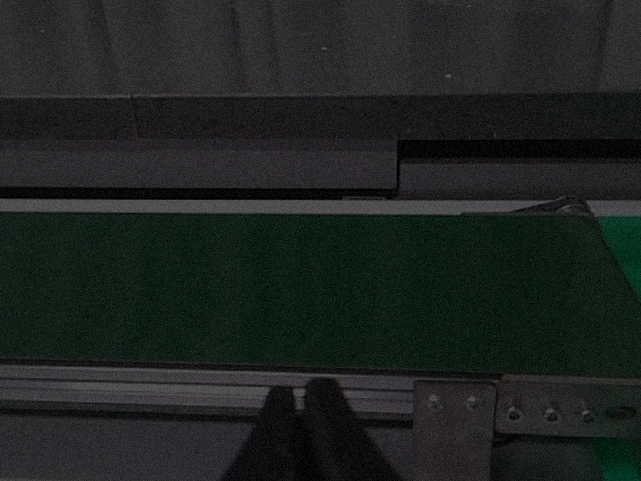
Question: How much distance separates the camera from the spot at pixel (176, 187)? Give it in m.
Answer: Around 0.638m.

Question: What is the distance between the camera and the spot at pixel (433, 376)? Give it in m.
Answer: Around 0.299m.

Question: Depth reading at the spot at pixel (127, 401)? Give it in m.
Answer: Around 0.315m.

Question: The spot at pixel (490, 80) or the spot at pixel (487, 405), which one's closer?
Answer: The spot at pixel (487, 405).

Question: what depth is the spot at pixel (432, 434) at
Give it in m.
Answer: Around 0.306m.

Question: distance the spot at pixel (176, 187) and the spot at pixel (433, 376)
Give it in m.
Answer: Around 0.398m.

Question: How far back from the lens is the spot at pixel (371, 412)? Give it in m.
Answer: Around 0.307m.

